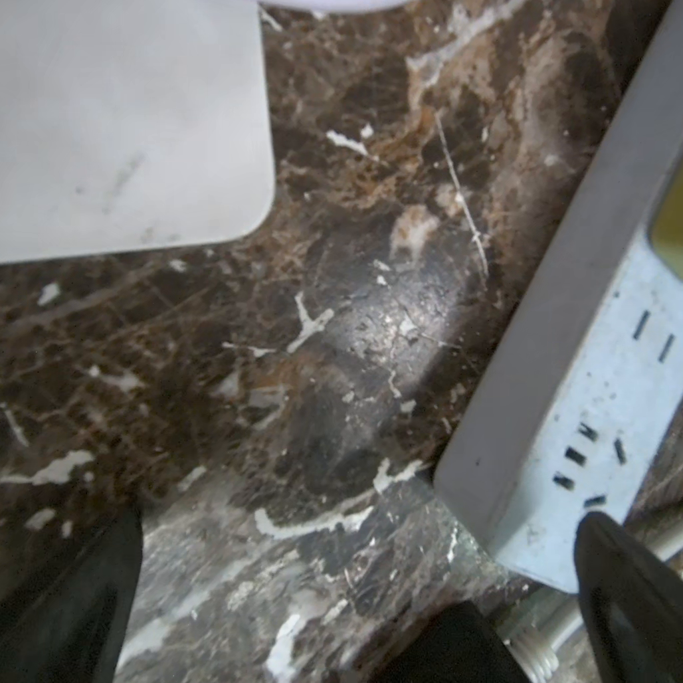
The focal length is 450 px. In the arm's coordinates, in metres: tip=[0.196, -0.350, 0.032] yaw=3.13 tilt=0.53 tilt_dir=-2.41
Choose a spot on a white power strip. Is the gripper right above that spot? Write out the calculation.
White power strip: pixel (585, 382)
Where the gripper would land: (318, 483)
Error right in the image ≈ 0.059 m
Error up in the image ≈ 0.027 m
Image right, in the arm's axes = (cos(yaw), sin(yaw)) = (cos(3.13), sin(3.13)) = (-1.000, 0.012)
Image up, in the arm's axes = (-sin(yaw), cos(yaw)) = (-0.012, -1.000)
Move = error right * image right + error up * image up = 0.059 * (-1.000, 0.012) + 0.027 * (-0.012, -1.000) = (-0.059, -0.026) m
Target = tip + move = (0.196, -0.350) + (-0.059, -0.026) = (0.137, -0.376) m
Distance to move = sqrt((-0.059)^2 + (-0.026)^2) = 0.064 m
Lined up (within 0.02 m)? 0.064 >= 0.02, so no
